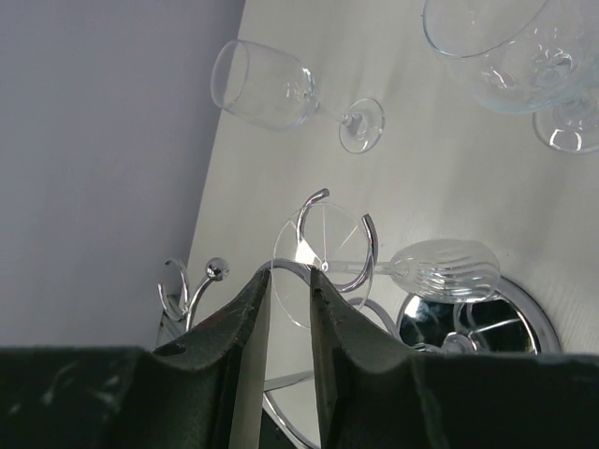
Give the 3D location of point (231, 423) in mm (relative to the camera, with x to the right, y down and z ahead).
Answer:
(-13, 37, 68)

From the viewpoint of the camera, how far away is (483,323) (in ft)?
1.065

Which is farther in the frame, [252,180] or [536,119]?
[252,180]

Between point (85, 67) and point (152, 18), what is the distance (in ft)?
0.494

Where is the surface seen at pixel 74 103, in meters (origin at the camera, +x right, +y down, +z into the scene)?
(-0.390, -0.216, 0.629)

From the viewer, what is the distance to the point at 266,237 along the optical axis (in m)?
0.594

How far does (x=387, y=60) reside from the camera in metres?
0.441

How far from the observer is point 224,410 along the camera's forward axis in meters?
0.061

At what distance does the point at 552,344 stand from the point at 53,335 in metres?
0.833

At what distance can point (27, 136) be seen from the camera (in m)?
0.604

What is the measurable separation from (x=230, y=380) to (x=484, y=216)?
13.30 inches

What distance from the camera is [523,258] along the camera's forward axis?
318mm

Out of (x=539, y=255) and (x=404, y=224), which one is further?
(x=404, y=224)

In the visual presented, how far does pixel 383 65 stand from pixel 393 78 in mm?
25

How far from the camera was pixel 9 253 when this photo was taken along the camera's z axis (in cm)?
64.1

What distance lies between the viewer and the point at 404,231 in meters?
0.408

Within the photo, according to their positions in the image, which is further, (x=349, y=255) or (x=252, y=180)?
(x=252, y=180)

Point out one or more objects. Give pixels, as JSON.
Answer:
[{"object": "wine glass", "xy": [440, 268]}]
